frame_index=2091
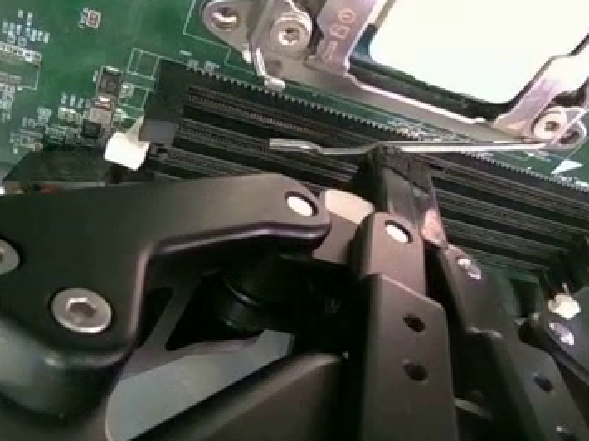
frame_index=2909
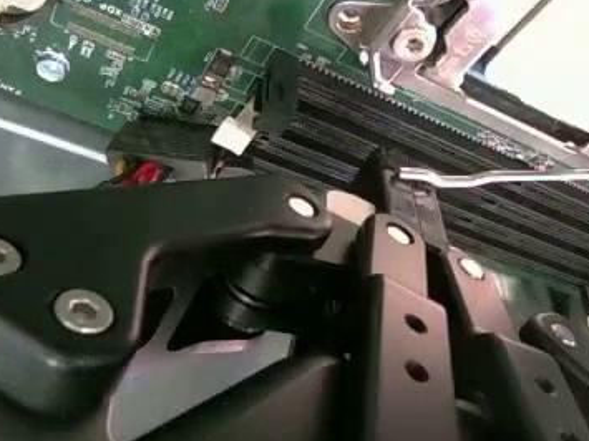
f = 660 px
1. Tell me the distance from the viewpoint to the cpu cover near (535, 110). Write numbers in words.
One hundred forty-six millimetres
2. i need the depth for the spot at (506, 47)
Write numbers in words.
One hundred thirty millimetres
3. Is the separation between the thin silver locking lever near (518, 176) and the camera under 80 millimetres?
No
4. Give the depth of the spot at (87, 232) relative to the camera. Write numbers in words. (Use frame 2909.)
Eighty-five millimetres
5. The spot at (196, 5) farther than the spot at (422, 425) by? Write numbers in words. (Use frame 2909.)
Sixty-two millimetres
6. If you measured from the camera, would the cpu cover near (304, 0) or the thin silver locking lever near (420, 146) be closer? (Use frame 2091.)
The cpu cover
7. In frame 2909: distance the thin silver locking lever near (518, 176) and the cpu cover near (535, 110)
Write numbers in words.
Twenty-six millimetres
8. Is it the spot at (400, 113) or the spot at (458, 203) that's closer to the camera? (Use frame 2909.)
The spot at (400, 113)
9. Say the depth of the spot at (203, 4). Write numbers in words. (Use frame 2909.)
One hundred thirty-six millimetres
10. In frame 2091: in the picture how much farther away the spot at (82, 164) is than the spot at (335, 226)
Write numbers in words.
Twenty-nine millimetres
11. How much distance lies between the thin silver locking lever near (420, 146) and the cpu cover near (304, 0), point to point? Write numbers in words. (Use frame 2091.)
Fifty-three millimetres
